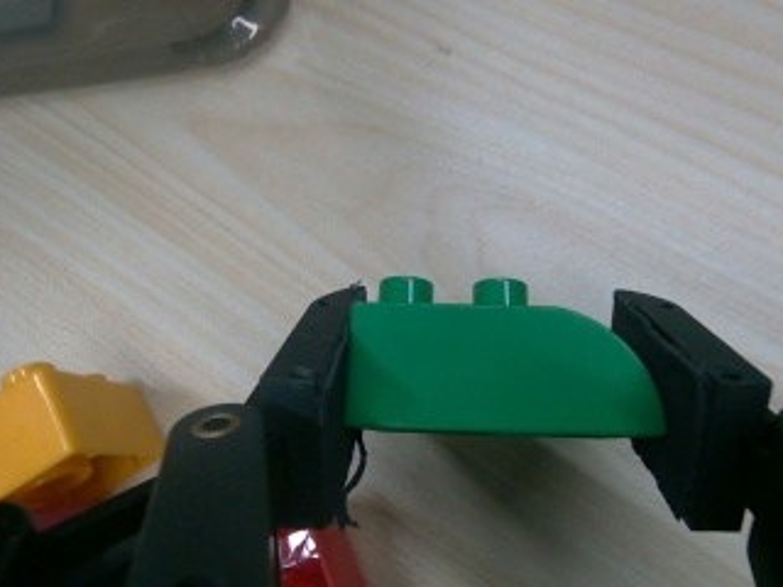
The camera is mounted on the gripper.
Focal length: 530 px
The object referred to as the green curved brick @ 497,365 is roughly 44 mm long.
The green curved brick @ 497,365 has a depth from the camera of 79 mm.
